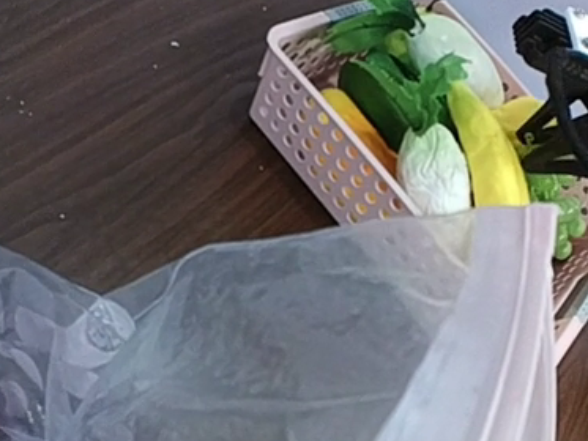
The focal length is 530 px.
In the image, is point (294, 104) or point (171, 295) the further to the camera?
point (294, 104)

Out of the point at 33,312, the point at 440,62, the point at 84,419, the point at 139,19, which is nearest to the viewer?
the point at 84,419

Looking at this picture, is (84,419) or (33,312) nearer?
(84,419)

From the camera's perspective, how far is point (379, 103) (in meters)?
0.38

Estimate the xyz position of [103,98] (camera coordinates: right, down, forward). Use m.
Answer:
(-0.143, -0.094, 0.376)

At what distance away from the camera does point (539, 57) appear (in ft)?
0.87

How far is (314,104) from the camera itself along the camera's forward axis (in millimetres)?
343

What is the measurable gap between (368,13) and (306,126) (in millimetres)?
100

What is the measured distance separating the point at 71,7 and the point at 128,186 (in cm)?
18.7

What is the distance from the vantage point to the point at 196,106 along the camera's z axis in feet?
1.32

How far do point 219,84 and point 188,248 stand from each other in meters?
0.15

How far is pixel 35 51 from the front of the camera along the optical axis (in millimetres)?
375

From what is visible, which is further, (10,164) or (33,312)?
(10,164)

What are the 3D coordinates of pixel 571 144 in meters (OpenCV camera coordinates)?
(0.172, -0.051, 0.300)

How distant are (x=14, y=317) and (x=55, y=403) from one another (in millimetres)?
58

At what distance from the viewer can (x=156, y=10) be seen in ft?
1.43

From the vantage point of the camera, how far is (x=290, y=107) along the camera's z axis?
14.28 inches

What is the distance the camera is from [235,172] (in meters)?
0.39

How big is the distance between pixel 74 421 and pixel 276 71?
0.26 m

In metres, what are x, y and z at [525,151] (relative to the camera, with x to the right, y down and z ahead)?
(0.166, -0.052, 0.357)

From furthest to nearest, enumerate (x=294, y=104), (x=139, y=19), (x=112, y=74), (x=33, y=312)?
(x=139, y=19), (x=112, y=74), (x=294, y=104), (x=33, y=312)

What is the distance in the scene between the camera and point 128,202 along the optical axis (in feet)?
1.14

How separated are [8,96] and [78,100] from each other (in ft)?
0.18
